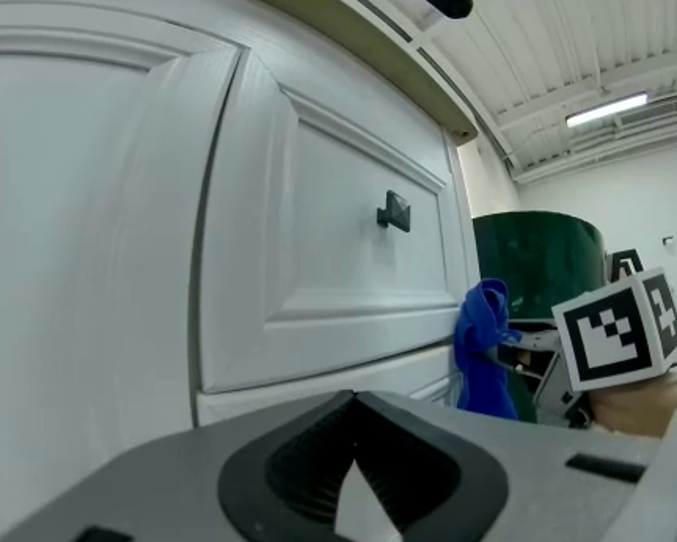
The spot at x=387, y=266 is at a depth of 19.6 cm.
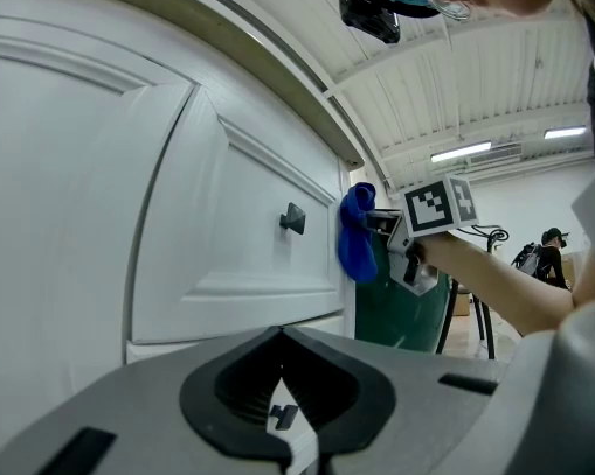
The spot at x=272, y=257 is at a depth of 18.3 cm.
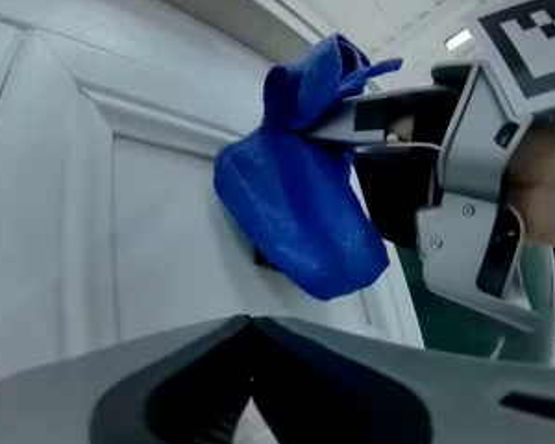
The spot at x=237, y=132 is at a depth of 18.1 cm.
